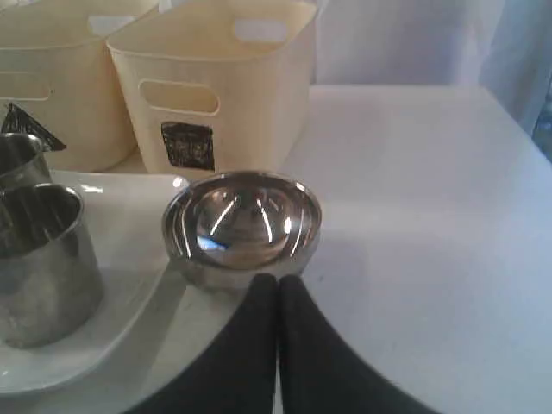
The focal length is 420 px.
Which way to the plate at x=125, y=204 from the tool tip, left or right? left
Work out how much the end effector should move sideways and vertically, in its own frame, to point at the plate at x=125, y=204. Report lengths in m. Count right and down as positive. (-0.146, 0.093)
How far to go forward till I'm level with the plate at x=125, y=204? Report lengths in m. 0.297
